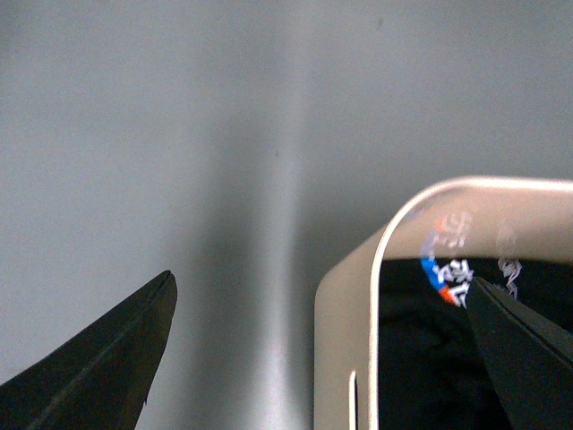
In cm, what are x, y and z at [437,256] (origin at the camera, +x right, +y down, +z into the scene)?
(14.9, 3.6, 35.0)

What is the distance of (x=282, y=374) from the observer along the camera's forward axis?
343 millimetres

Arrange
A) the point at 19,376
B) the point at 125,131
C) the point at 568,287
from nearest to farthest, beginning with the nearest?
1. the point at 19,376
2. the point at 568,287
3. the point at 125,131

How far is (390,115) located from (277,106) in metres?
0.14

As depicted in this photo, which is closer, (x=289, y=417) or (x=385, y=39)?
(x=289, y=417)

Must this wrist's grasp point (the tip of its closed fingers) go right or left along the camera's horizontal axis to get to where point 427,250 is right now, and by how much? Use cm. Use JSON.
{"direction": "right", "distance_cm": 12.2}

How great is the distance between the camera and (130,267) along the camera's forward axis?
0.37m

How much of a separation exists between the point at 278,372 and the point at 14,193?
13.19 inches

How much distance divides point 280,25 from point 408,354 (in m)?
0.43

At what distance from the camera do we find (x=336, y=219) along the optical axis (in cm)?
39.9

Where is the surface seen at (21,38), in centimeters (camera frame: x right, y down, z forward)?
(-32.6, -22.3, 43.6)

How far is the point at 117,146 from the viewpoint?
0.41m

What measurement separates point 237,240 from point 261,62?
0.789ft

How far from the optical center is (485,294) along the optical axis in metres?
0.09

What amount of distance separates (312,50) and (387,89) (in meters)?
0.11

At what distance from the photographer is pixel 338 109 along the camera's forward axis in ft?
1.47

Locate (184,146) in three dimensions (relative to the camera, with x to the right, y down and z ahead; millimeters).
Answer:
(-117, -86, 415)

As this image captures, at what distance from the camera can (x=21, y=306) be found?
34.6cm

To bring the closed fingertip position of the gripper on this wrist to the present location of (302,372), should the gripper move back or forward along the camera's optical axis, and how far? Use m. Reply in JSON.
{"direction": "forward", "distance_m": 0.243}

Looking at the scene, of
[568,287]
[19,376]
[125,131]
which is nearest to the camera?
[19,376]

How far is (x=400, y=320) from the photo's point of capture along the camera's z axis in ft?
1.07

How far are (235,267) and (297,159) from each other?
0.14 meters

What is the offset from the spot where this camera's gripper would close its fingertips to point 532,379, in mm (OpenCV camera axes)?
(44, 17, -24)

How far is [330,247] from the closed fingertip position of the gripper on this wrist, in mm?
289

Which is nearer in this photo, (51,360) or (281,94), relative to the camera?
(51,360)

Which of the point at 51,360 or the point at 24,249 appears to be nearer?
the point at 51,360

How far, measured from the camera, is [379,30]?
49.4 centimetres
